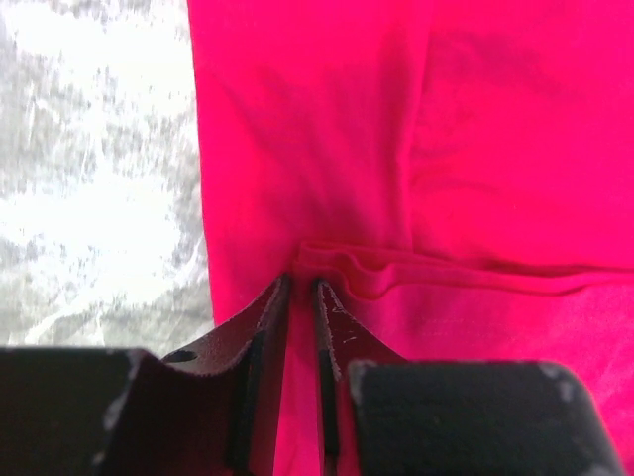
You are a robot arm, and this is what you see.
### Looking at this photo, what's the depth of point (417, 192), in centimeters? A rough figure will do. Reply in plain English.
Approximately 15 cm.

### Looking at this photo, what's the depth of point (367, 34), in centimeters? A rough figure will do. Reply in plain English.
Approximately 12 cm.

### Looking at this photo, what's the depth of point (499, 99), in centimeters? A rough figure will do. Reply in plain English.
Approximately 14 cm.

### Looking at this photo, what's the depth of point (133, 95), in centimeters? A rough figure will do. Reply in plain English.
Approximately 12 cm.

